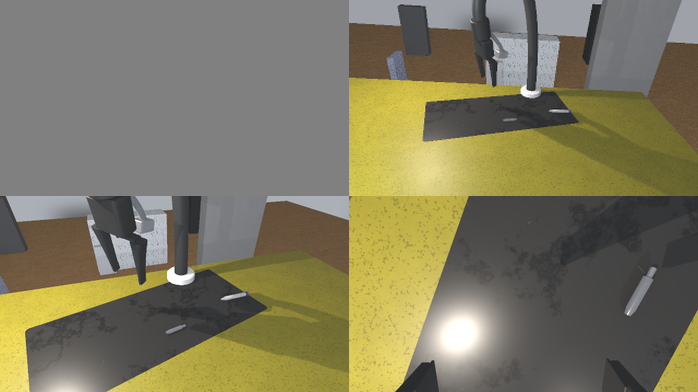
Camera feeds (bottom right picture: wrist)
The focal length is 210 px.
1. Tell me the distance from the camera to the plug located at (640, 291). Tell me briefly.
About 195 millimetres from the camera.
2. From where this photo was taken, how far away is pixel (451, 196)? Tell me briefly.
Close to 202 millimetres.
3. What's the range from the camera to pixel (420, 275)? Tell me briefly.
Roughly 214 millimetres from the viewpoint.
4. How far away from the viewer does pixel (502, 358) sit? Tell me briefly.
Roughly 220 millimetres.
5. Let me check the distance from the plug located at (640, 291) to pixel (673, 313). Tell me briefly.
Close to 45 millimetres.
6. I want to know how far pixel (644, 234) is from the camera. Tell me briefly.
Around 196 millimetres.
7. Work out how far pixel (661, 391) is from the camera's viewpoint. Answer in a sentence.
It's roughly 215 millimetres from the lens.
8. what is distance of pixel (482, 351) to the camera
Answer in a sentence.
I'd estimate 220 millimetres.
